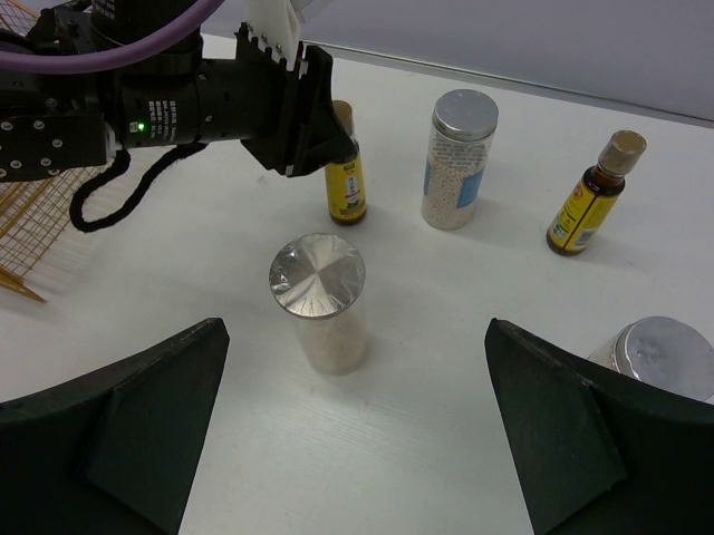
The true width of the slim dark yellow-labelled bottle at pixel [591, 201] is 4 centimetres.
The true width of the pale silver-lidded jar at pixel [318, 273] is 6 centimetres.
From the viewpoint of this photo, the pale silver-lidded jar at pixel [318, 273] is 31 centimetres away.
